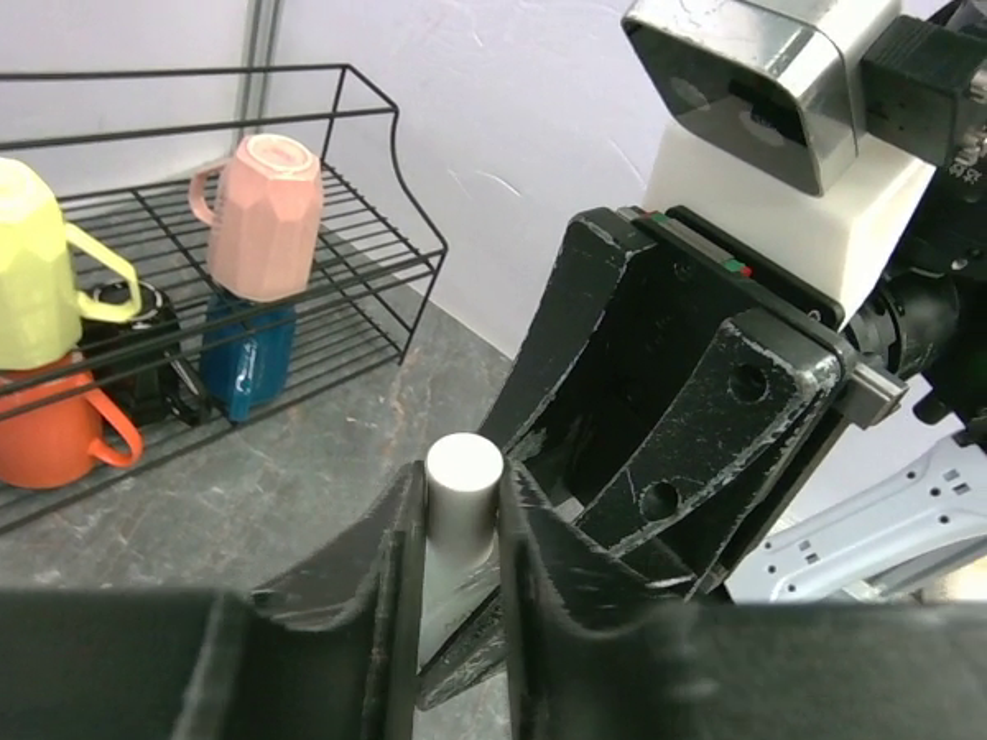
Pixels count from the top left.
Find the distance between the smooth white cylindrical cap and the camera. approximately 5.2 inches
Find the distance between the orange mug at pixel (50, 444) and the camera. approximately 18.2 inches
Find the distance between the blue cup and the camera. approximately 21.7 inches
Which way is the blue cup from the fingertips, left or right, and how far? left: 7.4 inches
